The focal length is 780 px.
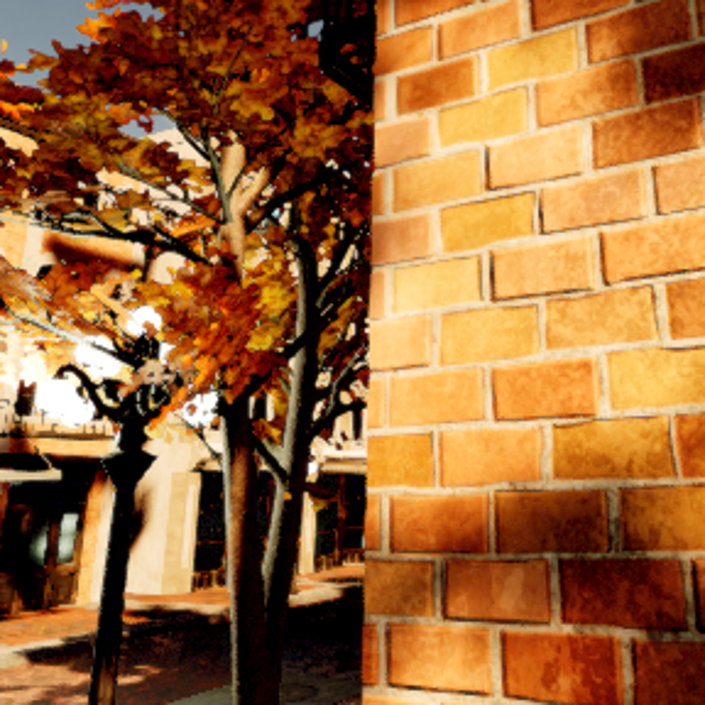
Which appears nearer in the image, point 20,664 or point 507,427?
point 507,427

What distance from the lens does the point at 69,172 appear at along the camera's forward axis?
5.18 m

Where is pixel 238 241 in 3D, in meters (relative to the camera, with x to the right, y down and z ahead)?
(-0.83, -0.89, 6.15)

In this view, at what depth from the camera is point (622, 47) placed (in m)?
1.33

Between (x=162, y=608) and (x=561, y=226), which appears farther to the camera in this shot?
(x=162, y=608)

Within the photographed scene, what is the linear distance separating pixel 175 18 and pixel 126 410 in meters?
2.92

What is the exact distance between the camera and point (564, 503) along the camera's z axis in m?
1.30

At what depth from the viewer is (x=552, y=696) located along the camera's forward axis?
50.2 inches

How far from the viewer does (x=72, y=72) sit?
15.1 feet

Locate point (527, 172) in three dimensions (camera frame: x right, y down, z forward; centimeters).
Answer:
(33, -34, 141)

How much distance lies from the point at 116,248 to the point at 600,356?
22.5 m

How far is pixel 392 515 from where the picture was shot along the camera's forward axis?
1491 millimetres

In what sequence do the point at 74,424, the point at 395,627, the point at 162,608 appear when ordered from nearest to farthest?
the point at 395,627 → the point at 74,424 → the point at 162,608

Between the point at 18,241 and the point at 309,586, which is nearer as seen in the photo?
the point at 18,241

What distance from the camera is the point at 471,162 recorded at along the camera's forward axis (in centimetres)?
149

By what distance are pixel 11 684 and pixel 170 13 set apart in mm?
11510

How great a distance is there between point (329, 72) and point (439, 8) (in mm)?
1840

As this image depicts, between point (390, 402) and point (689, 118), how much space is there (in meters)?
0.76

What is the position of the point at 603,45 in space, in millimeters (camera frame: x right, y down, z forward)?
(470, -579, 1352)

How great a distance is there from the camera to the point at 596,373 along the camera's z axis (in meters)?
1.29

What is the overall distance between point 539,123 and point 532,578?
2.65 feet

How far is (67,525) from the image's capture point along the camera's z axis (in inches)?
845

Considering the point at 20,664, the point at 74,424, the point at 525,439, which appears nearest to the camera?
the point at 525,439
